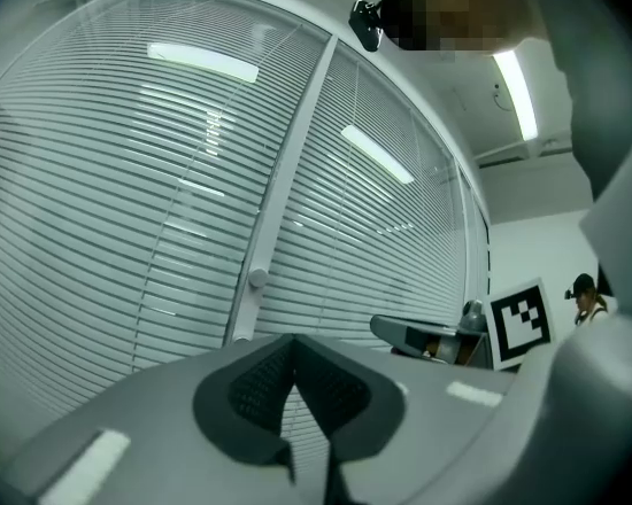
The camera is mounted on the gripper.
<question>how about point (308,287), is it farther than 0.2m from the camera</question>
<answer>Yep.</answer>
